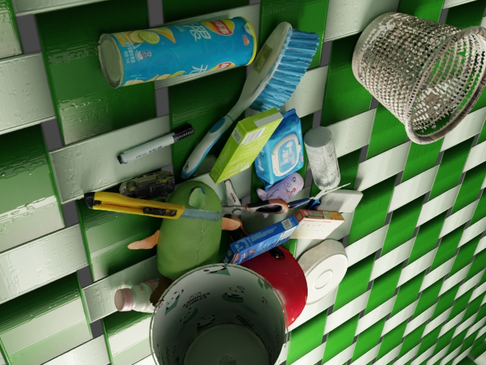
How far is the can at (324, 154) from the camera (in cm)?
112.7
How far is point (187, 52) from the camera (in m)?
0.72
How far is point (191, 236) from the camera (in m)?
0.93
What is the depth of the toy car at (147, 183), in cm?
88.1
